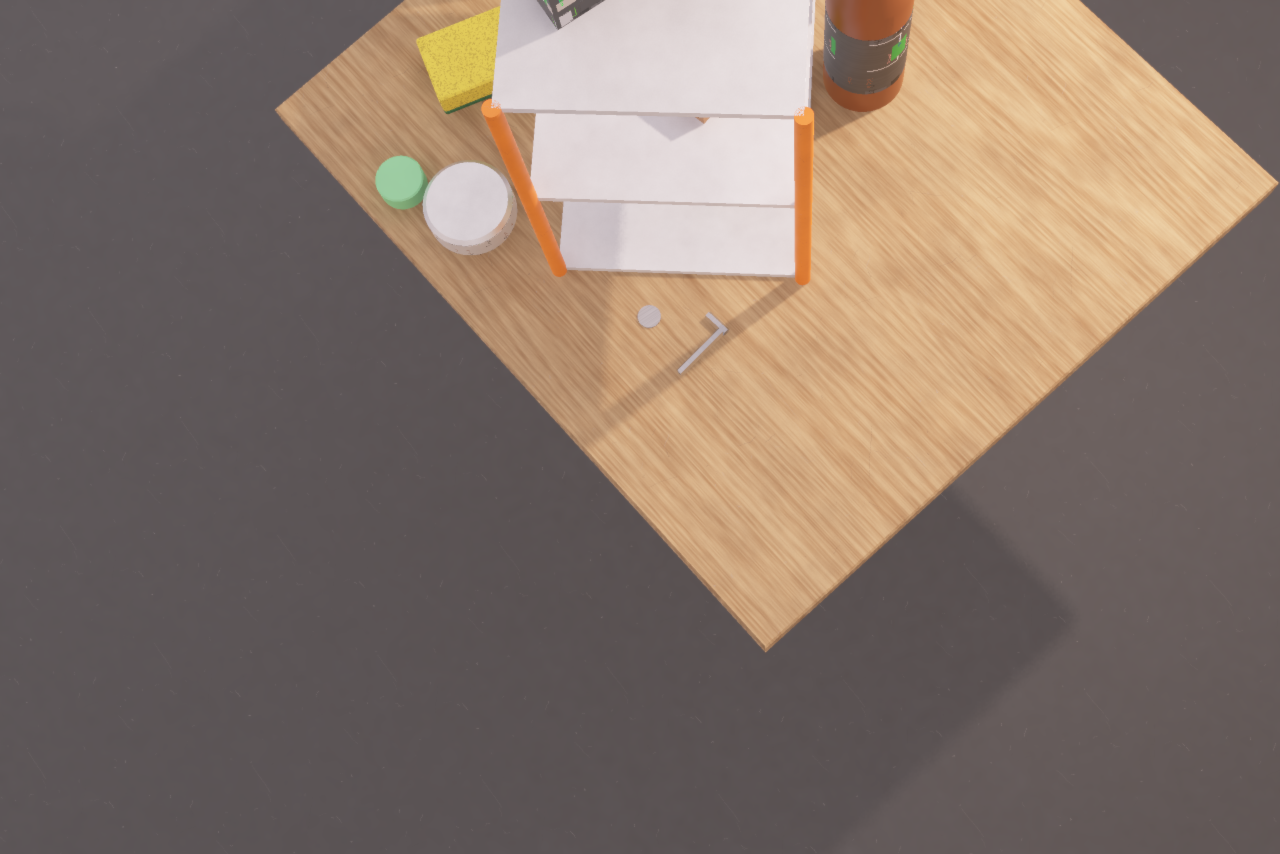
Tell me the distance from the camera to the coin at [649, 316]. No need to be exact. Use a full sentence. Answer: The depth at the coin at [649, 316] is 1.6 meters.
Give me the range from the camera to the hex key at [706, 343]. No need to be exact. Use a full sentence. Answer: The hex key at [706, 343] lies at roughly 1.6 meters from the camera.
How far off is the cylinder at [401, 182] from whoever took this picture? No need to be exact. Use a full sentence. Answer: Seen from the camera, the cylinder at [401, 182] lies at a depth of 1.6 meters.
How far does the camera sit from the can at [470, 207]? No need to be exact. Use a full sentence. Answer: The range from the camera to the can at [470, 207] is 1.6 meters.
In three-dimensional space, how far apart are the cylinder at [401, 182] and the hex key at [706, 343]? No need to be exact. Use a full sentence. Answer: A string stretched from the cylinder at [401, 182] to the hex key at [706, 343] would measure 0.3 meters.
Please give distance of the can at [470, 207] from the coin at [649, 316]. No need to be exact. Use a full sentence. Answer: The real-world distance between the can at [470, 207] and the coin at [649, 316] is approximately 0.2 meters.
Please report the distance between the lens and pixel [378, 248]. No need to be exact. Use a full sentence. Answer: Measured from the camera, pixel [378, 248] is 2.4 meters away.
